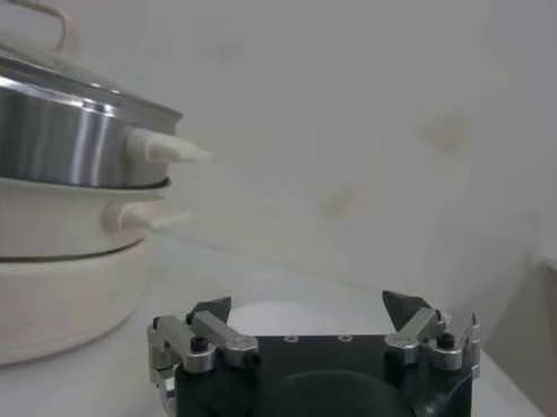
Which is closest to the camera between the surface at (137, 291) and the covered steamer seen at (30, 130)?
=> covered steamer seen at (30, 130)
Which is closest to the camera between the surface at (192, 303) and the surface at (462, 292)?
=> surface at (192, 303)
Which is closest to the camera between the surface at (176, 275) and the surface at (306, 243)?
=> surface at (176, 275)
